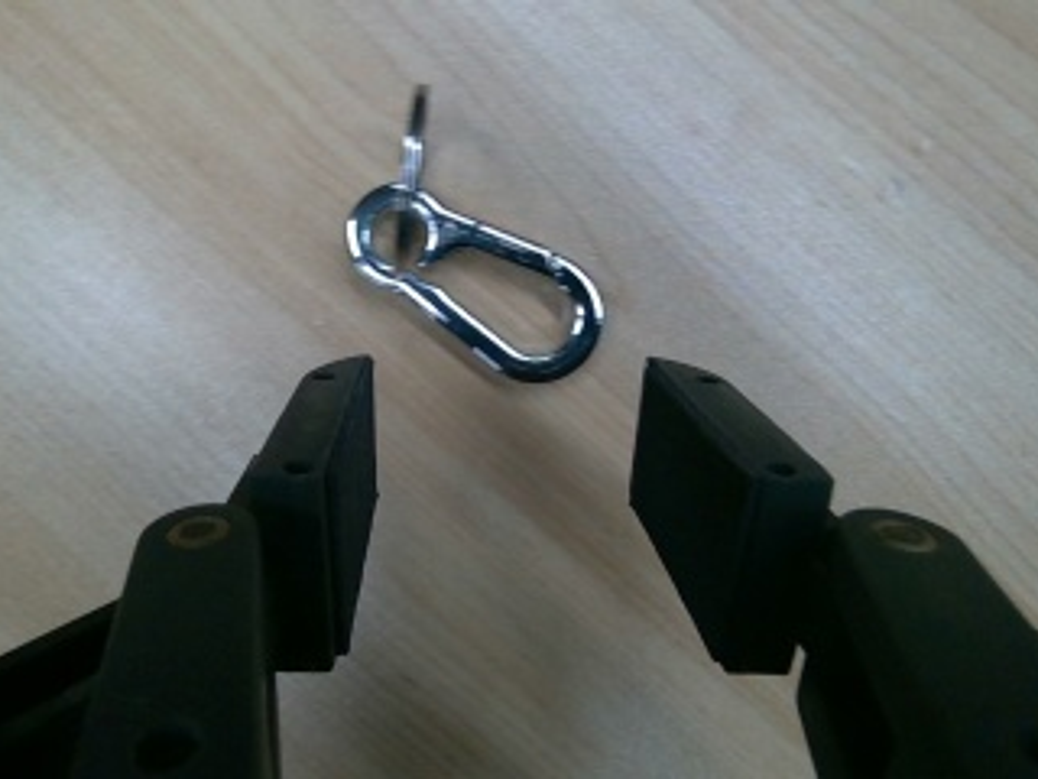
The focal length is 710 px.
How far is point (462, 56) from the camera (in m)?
0.127
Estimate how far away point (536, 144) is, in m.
0.128
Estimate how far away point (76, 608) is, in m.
0.132
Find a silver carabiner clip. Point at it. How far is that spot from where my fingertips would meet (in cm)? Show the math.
Where the fingertips would meet: pixel (505, 430), depth ~ 11.2 cm
Silver carabiner clip: pixel (458, 232), depth ~ 12.6 cm
Forward = object depth - fingertip depth = 12.6 - 11.2 = 1.4 cm
Right of the fingertips ~ -0.7 cm
Down from the fingertips ~ -3.5 cm
Total distance = sqrt(forward**2 + right**2 + down**2) = sqrt(1.4**2 + (-0.7)**2 + (-3.5)**2) = 3.8 cm
